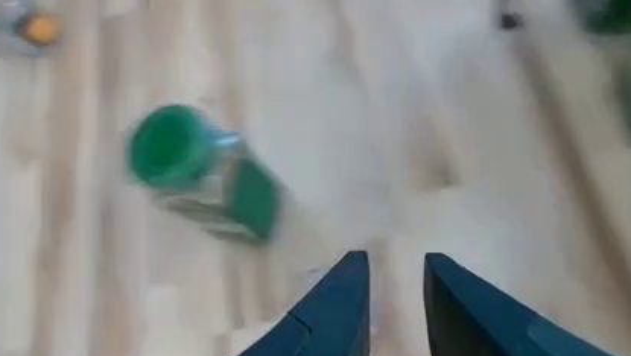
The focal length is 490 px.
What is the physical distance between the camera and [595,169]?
242mm

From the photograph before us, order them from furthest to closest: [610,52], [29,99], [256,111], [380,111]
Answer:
[29,99] > [256,111] > [380,111] > [610,52]

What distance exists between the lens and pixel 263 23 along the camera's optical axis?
404 millimetres

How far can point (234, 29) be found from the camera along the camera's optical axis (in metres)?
0.410

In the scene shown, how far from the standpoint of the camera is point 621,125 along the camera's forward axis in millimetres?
246

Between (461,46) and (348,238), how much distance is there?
15.8cm

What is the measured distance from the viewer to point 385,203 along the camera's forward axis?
313 millimetres

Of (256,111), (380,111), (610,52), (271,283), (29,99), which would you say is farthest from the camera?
(29,99)

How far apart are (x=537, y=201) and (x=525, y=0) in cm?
12.3

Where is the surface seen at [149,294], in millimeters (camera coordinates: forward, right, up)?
(336, -110, -78)

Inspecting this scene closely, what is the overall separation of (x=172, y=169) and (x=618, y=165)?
22.1 centimetres

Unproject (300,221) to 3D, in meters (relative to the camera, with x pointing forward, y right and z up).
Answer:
(0.325, -0.009, -0.029)

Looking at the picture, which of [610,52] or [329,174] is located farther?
[329,174]

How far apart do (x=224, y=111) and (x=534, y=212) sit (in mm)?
231

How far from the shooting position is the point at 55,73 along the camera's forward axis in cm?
45.0

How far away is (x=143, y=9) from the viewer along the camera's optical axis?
1.480ft

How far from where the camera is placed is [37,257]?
0.375m

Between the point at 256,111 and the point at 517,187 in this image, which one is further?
the point at 256,111

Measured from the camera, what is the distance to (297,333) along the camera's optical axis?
2.69 inches

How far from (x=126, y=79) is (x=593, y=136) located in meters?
0.353

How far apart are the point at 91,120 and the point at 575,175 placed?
363 mm

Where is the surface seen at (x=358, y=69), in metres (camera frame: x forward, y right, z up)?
(0.361, 0.032, 0.079)

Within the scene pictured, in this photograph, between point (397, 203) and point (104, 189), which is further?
point (104, 189)
